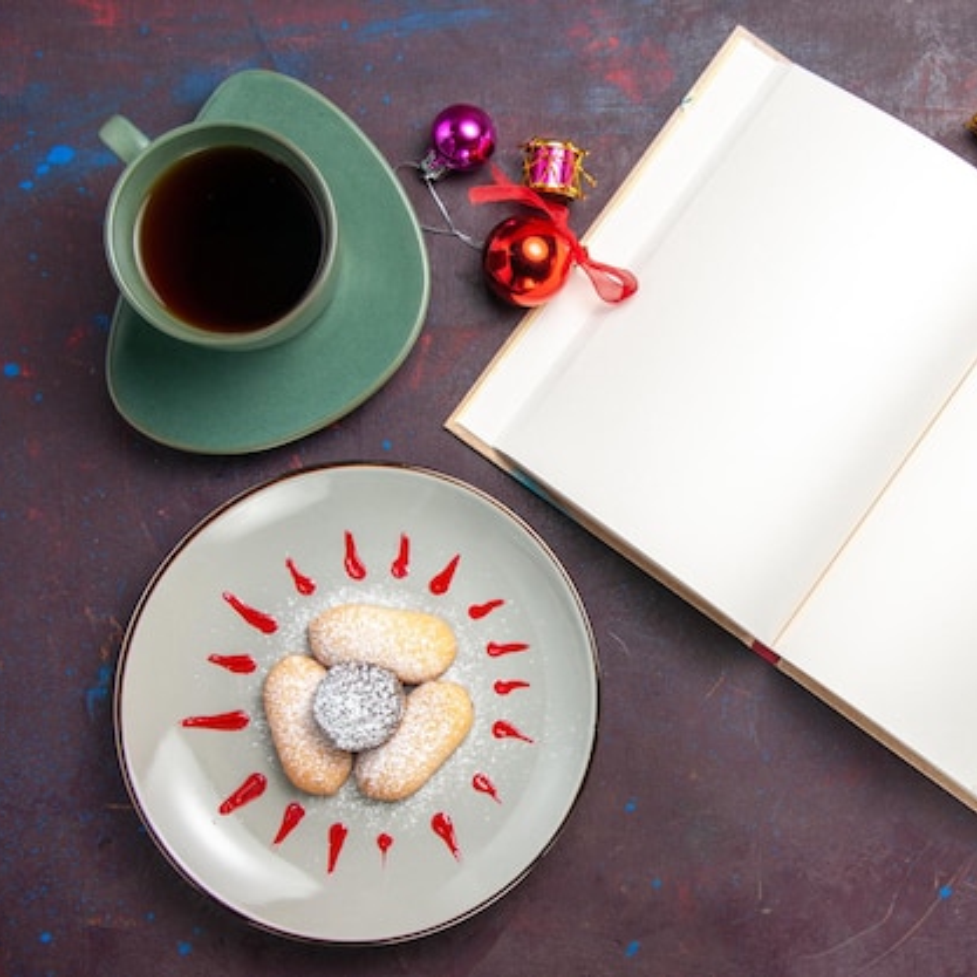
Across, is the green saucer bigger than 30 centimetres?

no

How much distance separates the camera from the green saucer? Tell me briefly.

Maybe 77.5 centimetres.

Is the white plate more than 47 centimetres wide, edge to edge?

no

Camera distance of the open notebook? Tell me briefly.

It's roughly 77.3 centimetres from the lens.

